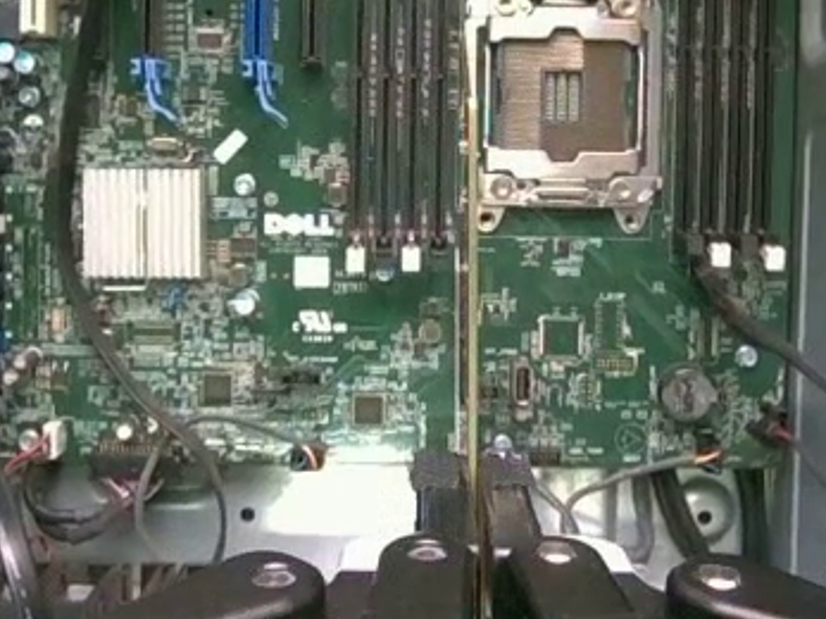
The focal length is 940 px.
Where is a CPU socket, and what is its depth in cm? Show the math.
Position in the image: (567, 67)
Edges: (479, 96), (660, 96)
Apparent size = 660 - 479 = 181 px
Physical size ≈ 7.0 cm
Distance from the camera = focal length × physical size / apparent size = 940 × 7.0 / 181 = 36.4 cm
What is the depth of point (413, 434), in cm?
36.6
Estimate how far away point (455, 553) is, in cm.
11.0
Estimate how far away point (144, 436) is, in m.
0.362
